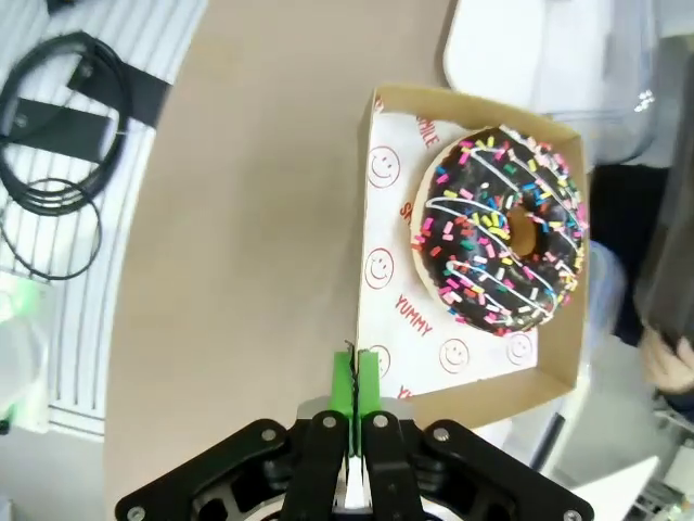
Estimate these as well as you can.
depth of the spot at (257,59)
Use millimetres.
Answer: Approx. 338 millimetres
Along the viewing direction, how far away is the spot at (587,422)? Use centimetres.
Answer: Approx. 238.7 centimetres
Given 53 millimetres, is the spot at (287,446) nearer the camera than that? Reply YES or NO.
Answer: NO
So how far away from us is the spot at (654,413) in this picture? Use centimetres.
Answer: Approx. 304.7 centimetres
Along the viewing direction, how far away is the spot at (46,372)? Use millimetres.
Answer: Approx. 427 millimetres
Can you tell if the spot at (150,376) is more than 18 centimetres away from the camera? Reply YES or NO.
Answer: YES
